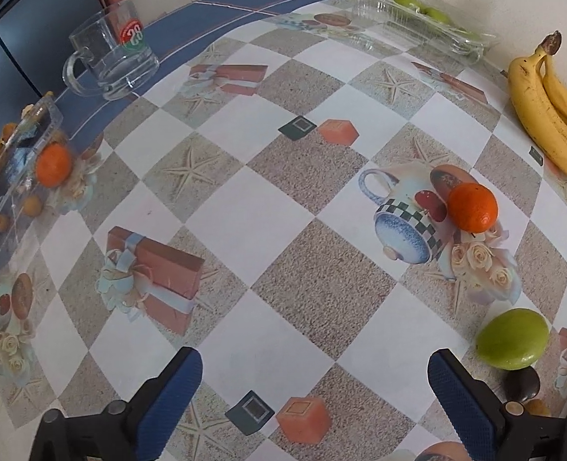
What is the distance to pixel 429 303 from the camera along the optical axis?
14.8cm

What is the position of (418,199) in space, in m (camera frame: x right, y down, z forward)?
(0.095, -0.024, 0.176)

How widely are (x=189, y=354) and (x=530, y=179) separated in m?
0.294

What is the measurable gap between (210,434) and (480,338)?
0.177 m

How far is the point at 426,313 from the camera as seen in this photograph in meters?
0.146

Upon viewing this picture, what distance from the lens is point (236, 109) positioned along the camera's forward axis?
0.734 feet

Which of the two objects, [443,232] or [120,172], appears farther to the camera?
[120,172]

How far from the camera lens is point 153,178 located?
0.668 ft

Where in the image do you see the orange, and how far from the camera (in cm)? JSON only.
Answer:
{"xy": [472, 206], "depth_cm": 14.2}

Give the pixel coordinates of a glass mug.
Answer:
(110, 54)

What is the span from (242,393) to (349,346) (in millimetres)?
69

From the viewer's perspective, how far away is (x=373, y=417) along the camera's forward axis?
0.124 meters

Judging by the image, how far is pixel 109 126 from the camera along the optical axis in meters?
0.244

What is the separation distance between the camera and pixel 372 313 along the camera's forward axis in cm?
15.0

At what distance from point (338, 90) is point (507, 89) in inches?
9.78

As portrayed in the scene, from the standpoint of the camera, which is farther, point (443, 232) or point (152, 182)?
point (152, 182)

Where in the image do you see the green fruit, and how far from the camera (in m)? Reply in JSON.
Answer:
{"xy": [512, 338], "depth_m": 0.106}

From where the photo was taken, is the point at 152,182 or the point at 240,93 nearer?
the point at 152,182

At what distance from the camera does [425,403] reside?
0.405 ft

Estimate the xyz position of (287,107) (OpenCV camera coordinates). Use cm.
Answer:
(0.1, -10.7, 21.9)

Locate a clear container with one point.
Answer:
[10, 169]
